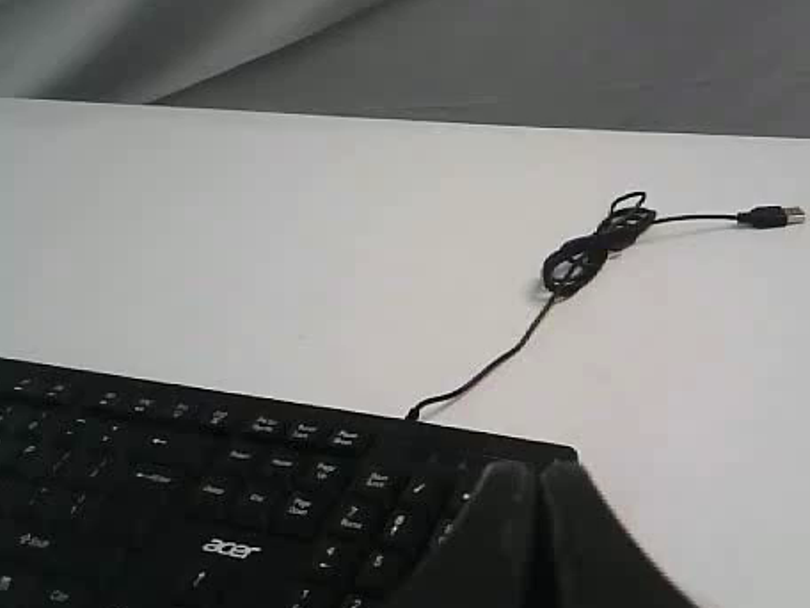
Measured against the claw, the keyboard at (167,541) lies left.
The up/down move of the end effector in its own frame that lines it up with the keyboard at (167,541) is 11.7 centimeters down.
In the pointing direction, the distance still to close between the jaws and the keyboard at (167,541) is 18.2 centimeters.
